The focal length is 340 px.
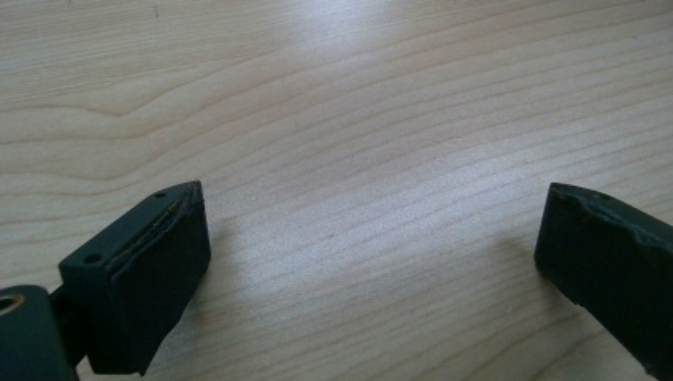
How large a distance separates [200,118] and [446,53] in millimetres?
92

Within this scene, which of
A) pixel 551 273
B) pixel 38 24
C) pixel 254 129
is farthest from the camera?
pixel 38 24

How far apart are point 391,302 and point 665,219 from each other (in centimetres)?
8.5

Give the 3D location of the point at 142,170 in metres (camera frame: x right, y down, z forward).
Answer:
(-0.061, -0.006, 0.108)

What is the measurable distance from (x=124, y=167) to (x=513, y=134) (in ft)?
0.41

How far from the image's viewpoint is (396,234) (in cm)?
9.9

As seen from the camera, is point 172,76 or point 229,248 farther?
point 172,76

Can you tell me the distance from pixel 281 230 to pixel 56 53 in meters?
0.11

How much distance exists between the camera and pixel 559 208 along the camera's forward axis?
75 mm

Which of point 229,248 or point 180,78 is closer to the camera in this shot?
point 229,248

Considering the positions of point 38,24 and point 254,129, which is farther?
point 38,24

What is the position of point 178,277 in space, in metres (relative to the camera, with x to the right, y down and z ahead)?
(-0.034, 0.019, 0.074)

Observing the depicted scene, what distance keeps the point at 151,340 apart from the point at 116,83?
9.8 centimetres

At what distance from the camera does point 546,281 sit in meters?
0.09

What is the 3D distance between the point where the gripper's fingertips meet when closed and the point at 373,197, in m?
0.01

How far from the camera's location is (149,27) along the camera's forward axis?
134mm

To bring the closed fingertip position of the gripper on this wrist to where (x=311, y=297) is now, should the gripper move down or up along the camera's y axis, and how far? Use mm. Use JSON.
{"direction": "down", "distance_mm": 22}

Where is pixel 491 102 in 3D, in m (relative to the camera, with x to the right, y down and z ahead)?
(0.054, -0.030, 0.118)

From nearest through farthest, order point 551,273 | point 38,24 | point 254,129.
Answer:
point 551,273 < point 254,129 < point 38,24

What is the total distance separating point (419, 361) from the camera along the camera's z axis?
85 mm

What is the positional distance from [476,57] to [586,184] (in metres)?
0.06

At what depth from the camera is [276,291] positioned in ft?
0.30

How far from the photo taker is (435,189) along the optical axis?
10.4 cm

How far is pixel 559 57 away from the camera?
12.6 centimetres

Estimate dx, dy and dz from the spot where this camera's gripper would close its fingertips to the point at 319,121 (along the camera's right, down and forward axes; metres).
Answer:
(-0.016, -0.030, 0.003)

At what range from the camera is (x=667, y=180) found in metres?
0.10

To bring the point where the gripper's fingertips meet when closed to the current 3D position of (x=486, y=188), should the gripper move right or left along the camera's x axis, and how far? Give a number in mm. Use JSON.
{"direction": "right", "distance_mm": 36}
